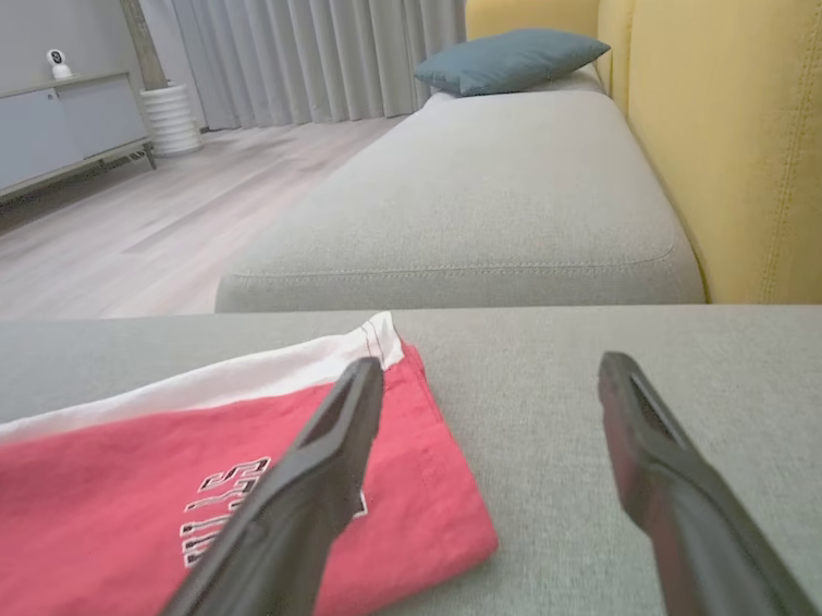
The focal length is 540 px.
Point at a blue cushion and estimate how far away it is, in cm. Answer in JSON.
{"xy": [510, 61], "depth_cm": 151.4}
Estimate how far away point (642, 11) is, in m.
1.15
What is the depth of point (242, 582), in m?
0.06
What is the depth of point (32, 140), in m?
2.14
